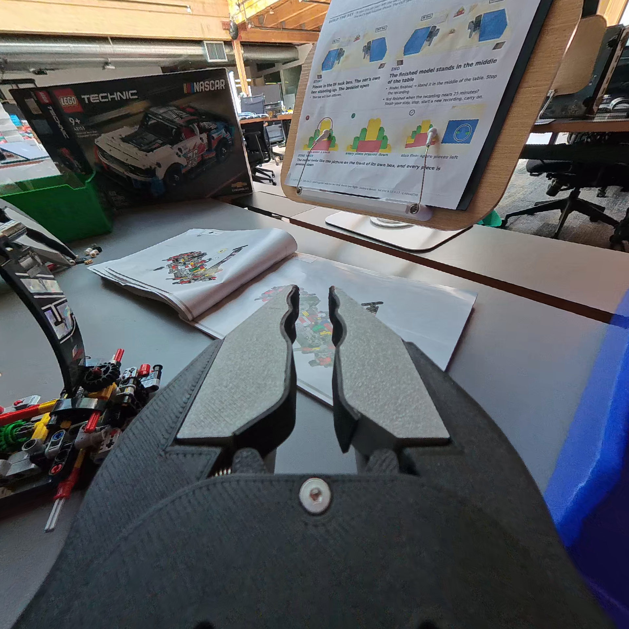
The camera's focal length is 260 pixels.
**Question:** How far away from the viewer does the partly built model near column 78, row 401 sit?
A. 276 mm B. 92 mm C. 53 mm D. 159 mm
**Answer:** D

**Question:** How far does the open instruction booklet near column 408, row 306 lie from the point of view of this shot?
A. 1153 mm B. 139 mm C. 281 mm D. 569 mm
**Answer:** C

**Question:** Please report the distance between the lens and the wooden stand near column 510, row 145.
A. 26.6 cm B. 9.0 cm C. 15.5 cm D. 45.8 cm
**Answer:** A

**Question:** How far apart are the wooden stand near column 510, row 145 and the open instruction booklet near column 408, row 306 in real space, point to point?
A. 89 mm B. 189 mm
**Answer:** B

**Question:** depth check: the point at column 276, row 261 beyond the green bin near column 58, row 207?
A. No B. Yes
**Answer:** A

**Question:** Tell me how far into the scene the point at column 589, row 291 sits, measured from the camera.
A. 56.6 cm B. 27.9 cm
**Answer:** B

